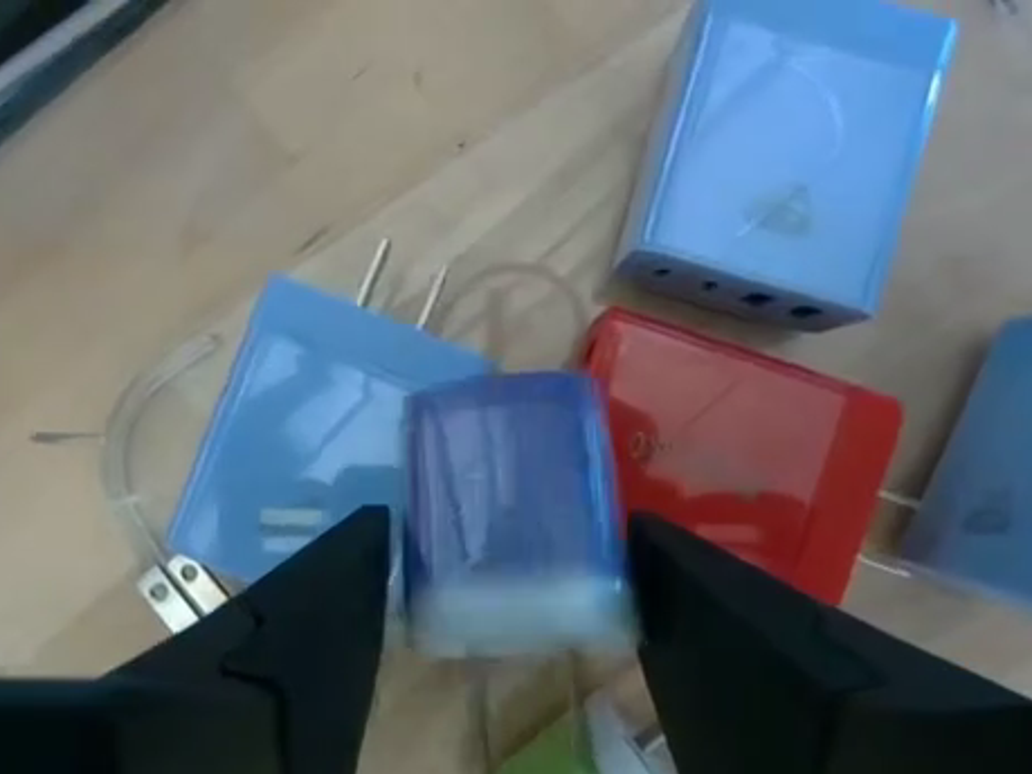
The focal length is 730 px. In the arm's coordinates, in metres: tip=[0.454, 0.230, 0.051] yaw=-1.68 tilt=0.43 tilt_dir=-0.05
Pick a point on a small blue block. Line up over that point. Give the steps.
Small blue block: pixel (511, 516)
Going straight down, the gripper lands at: (503, 538)
Error right in the picture: about 0.001 m
Error up in the picture: about 0.004 m
Picture right, in the arm's axes = (cos(yaw), sin(yaw)) = (cos(-1.68), sin(-1.68)) = (-0.109, -0.994)
Picture up, in the arm's axes = (-sin(yaw), cos(yaw)) = (0.994, -0.109)
Move = error right * picture right + error up * picture up = 0.001 * (-0.109, -0.994) + 0.004 * (0.994, -0.109) = (0.004, -0.001) m
New position = tip + move = (0.454, 0.230) + (0.004, -0.001) = (0.458, 0.229) m
Length of the move = sqrt(0.004^2 + (-0.001)^2) = 0.004 m
Lined up to begin with (within 0.02 m)? 0.004 < 0.02, so yes
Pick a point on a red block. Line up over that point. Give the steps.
Red block: pixel (745, 451)
Going straight down, the gripper lands at: (503, 538)
Error right in the picture: about 0.045 m
Error up in the picture: about 0.014 m
Picture right, in the arm's axes = (cos(yaw), sin(yaw)) = (cos(-1.68), sin(-1.68)) = (-0.109, -0.994)
Picture up, in the arm's axes = (-sin(yaw), cos(yaw)) = (0.994, -0.109)
Move = error right * picture right + error up * picture up = 0.045 * (-0.109, -0.994) + 0.014 * (0.994, -0.109) = (0.009, -0.046) m
New position = tip + move = (0.454, 0.230) + (0.009, -0.046) = (0.463, 0.184) m
Length of the move = sqrt(0.009^2 + (-0.046)^2) = 0.047 m
Lined up to begin with (within 0.02 m)? 0.047 >= 0.02, so no
